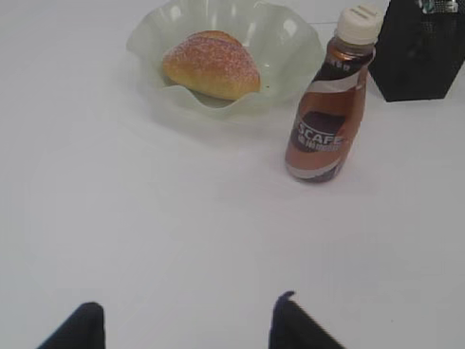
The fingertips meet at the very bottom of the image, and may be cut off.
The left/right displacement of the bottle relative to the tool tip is 12.3cm right.
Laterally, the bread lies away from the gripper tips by 2.9cm right.
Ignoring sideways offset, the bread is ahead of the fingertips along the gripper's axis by 41.3cm.
